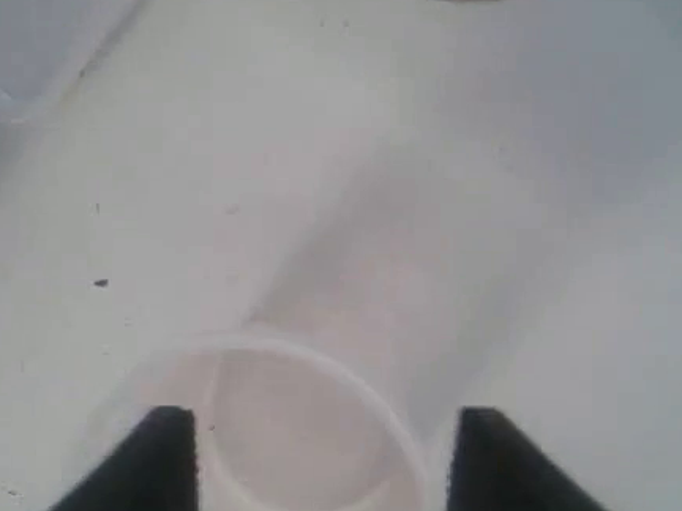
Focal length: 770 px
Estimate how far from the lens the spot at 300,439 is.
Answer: 33.2 cm
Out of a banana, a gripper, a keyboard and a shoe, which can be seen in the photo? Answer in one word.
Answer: Gripper
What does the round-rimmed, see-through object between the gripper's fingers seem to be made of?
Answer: Plastic
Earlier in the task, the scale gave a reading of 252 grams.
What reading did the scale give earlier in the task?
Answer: The scale gave a reading of 252 grams.
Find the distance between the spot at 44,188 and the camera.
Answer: 34.5 cm
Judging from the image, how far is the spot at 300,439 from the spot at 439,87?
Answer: 16.0 cm
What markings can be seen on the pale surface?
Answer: Small dark specks
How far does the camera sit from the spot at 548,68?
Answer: 32.4 cm
